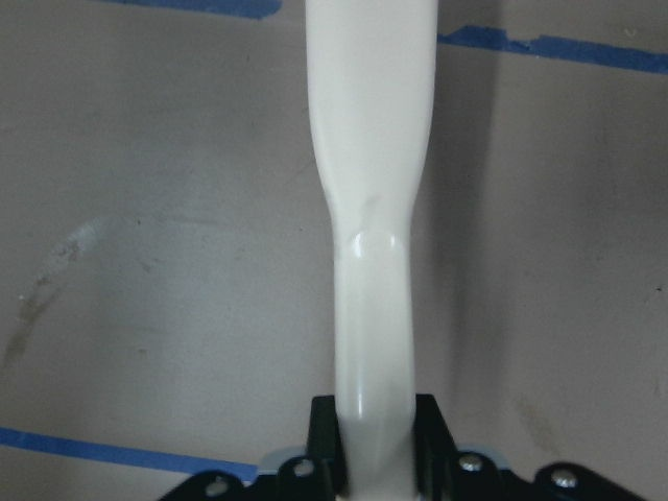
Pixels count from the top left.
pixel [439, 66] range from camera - 0.256 m
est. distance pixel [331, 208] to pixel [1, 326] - 0.240 m
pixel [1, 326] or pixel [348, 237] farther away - pixel [1, 326]
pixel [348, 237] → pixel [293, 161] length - 0.123 m
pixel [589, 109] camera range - 0.252 m
